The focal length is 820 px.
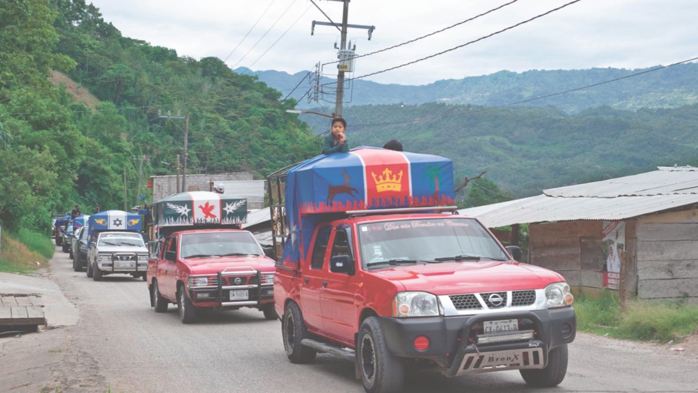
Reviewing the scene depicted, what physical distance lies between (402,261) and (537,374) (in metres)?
1.77

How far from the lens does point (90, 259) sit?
30.6 m

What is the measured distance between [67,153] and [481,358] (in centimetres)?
4989

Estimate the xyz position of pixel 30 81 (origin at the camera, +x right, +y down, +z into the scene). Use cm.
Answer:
(-1873, -674, 4833)

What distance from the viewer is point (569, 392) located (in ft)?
26.4

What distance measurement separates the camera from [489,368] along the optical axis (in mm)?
7426

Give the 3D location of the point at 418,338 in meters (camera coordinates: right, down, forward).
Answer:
(0.62, 1.26, 7.29)

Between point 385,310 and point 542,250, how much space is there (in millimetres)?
12447

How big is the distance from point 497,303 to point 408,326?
0.86m

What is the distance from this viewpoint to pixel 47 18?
45.3 meters

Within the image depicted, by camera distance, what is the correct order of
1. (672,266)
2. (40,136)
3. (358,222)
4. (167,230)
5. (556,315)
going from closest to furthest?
1. (556,315)
2. (358,222)
3. (672,266)
4. (167,230)
5. (40,136)

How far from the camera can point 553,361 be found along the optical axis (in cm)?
806

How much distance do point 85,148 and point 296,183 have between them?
66.0 meters

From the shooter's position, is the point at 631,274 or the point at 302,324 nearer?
the point at 302,324

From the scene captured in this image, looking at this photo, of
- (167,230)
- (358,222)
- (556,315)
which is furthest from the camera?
(167,230)

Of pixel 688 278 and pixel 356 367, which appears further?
pixel 688 278

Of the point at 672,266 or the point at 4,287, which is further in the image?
the point at 4,287

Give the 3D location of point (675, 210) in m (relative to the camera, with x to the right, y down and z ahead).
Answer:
(6.16, 0.27, 15.45)

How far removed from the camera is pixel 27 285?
984 inches

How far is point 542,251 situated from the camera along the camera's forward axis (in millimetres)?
19339

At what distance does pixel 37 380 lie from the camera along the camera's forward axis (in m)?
9.06

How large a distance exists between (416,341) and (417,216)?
83.6 inches

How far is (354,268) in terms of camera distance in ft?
28.1
